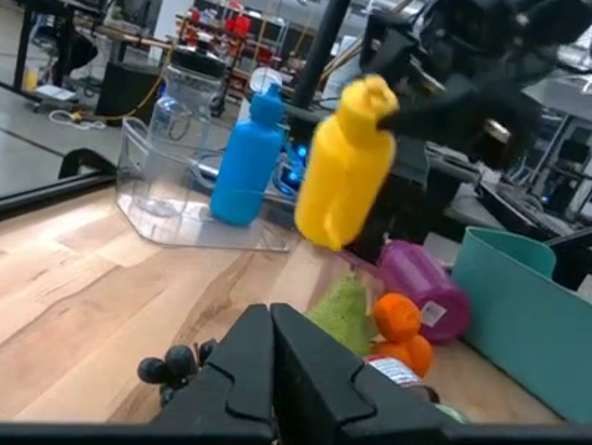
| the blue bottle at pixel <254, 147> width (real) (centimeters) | 6.7 |
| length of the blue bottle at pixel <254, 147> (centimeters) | 19.2 |
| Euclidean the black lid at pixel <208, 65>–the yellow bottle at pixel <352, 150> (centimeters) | 25.4 |
